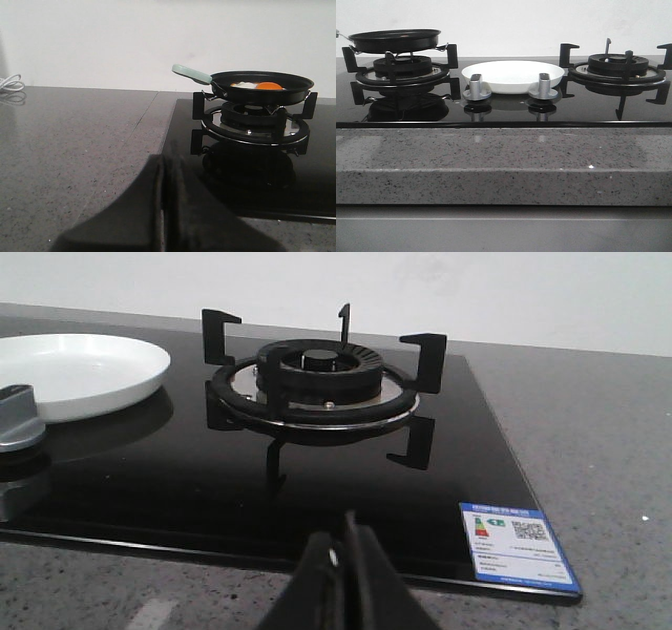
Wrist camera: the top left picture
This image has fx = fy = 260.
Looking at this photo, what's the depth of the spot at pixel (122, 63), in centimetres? 73.8cm.
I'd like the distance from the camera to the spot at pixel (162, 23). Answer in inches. 27.1in.
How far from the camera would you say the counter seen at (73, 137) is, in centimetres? 42.2cm.
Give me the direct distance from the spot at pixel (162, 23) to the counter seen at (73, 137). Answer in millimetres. 410mm.
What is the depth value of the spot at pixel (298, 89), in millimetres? 363mm.
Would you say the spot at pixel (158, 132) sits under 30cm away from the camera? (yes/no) No.
